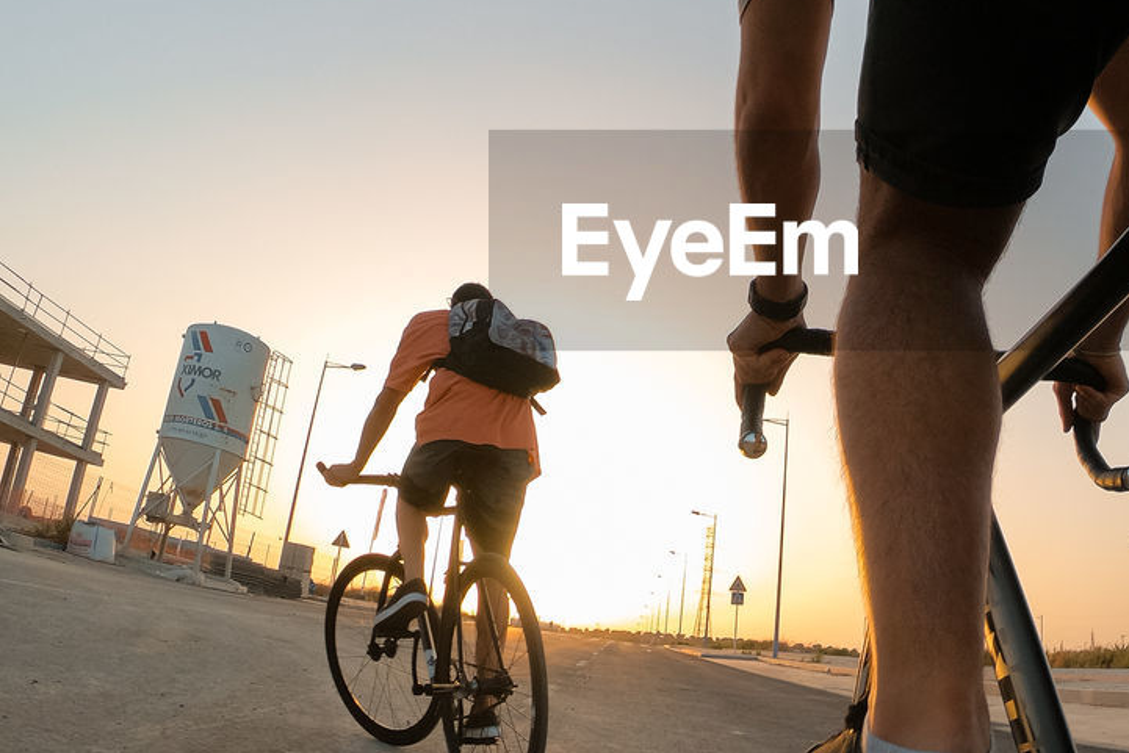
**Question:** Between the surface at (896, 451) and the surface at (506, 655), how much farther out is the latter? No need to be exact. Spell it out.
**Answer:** one thousand six hundred sixty-two millimetres

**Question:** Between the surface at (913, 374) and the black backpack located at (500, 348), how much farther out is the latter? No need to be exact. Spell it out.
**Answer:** two thousand forty-five millimetres

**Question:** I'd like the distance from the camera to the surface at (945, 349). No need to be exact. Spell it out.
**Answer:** one thousand fifty-six millimetres

